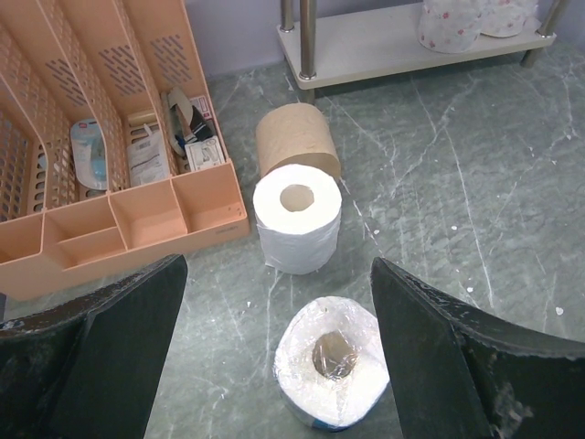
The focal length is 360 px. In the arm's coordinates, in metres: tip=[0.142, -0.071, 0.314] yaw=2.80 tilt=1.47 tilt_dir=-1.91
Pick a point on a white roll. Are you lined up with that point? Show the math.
White roll: pixel (297, 198)
Spot straight below the gripper: (301, 370)
Gap right in the picture: about -0.004 m
Gap up in the picture: about 0.202 m
Picture right, in the arm's axes = (cos(yaw), sin(yaw)) = (cos(2.80), sin(2.80)) = (-0.942, 0.335)
Picture up, in the arm's axes = (-sin(yaw), cos(yaw)) = (-0.335, -0.942)
Move = gap right * picture right + gap up * picture up = -0.004 * (-0.942, 0.335) + 0.202 * (-0.335, -0.942) = (-0.064, -0.192) m
New position = tip + move = (0.142, -0.071) + (-0.064, -0.192) = (0.078, -0.263) m
Length of the move = sqrt((-0.064)^2 + (-0.192)^2) = 0.202 m
Lined up (within 0.02 m)? 0.202 >= 0.02, so no
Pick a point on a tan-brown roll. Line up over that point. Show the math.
Tan-brown roll: pixel (293, 134)
Spot straight below the gripper: (301, 370)
Gap right in the picture: about -0.009 m
Gap up in the picture: about 0.301 m
Picture right, in the arm's axes = (cos(yaw), sin(yaw)) = (cos(2.80), sin(2.80)) = (-0.942, 0.335)
Picture up, in the arm's axes = (-sin(yaw), cos(yaw)) = (-0.335, -0.942)
Move = gap right * picture right + gap up * picture up = -0.009 * (-0.942, 0.335) + 0.301 * (-0.335, -0.942) = (-0.092, -0.287) m
New position = tip + move = (0.142, -0.071) + (-0.092, -0.287) = (0.050, -0.358) m
Length of the move = sqrt((-0.092)^2 + (-0.287)^2) = 0.301 m
Already lined up (within 0.02 m)? 0.301 >= 0.02, so no
